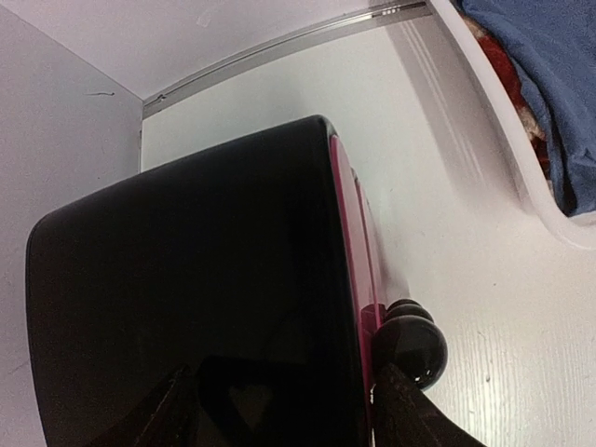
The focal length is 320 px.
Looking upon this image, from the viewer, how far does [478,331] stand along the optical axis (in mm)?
218

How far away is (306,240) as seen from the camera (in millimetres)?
89

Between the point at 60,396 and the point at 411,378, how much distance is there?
6.56 inches

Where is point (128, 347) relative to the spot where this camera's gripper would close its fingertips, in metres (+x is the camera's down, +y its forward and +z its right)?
(-0.003, 0.012, -0.061)

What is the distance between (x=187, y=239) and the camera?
0.341 feet

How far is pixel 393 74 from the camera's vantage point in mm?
287

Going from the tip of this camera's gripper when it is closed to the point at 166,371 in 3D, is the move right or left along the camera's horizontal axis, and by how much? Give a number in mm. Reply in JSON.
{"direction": "left", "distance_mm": 43}

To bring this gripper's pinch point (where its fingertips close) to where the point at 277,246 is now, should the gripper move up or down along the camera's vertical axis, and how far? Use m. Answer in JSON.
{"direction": "up", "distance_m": 0.045}

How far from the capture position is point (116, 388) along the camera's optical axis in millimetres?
105

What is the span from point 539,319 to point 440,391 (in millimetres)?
104

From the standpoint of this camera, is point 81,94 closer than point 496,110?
No

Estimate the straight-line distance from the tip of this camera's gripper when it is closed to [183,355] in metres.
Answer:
0.035

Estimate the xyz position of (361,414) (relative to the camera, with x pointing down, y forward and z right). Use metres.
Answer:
(0.055, 0.076, 0.020)

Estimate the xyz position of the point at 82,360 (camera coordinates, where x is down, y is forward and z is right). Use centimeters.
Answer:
(6.5, 11.4, -9.5)

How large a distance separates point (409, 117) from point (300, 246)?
0.774 feet

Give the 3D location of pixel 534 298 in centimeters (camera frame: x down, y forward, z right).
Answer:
(6.6, 20.6, 20.3)

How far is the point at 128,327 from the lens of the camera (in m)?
0.107

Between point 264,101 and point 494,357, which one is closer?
point 494,357

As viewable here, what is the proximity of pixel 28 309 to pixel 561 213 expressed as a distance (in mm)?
307

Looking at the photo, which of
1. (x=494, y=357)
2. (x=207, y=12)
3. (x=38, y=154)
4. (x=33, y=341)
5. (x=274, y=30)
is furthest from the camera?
(x=274, y=30)

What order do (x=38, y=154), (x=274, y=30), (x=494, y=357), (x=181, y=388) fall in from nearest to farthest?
(x=181, y=388) < (x=494, y=357) < (x=38, y=154) < (x=274, y=30)

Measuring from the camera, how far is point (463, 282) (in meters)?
0.231

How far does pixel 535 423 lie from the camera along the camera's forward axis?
0.179m

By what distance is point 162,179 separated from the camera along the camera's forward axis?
4.52 inches

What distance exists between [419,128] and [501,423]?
0.276 m

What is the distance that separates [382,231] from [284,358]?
0.646 ft
